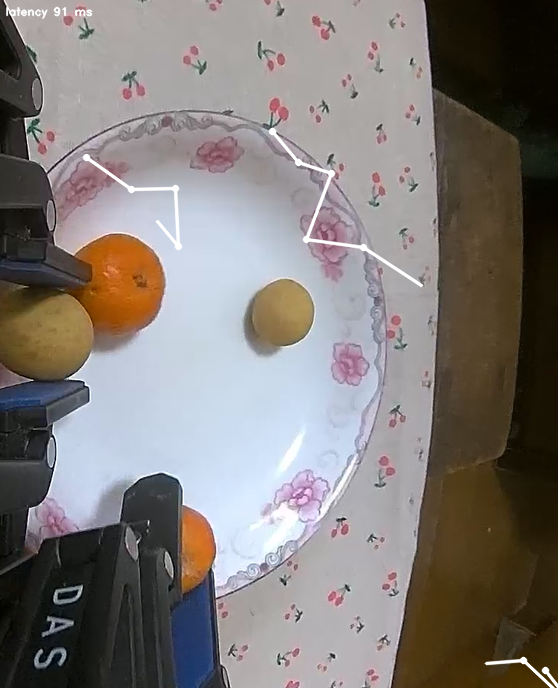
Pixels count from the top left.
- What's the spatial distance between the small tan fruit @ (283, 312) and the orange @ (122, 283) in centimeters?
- ~7.8 centimeters
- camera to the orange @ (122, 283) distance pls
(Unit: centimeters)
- Looks like 16.9 centimeters.
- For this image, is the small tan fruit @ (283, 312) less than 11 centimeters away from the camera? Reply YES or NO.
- NO
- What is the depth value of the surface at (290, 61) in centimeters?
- Somewhere near 25.2 centimeters.
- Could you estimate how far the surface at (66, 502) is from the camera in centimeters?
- Close to 18.6 centimeters.
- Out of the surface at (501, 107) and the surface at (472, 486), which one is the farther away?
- The surface at (472, 486) sits farther back.
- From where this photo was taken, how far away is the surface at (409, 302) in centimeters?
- The surface at (409, 302) sits about 32.1 centimeters away.
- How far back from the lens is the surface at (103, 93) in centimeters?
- It's 19.0 centimeters away.
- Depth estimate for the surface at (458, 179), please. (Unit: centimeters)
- It's about 38.0 centimeters away.
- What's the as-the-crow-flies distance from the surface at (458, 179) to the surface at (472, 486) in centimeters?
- ~73.7 centimeters
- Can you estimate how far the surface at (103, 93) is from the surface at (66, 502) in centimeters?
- The distance is about 15.4 centimeters.
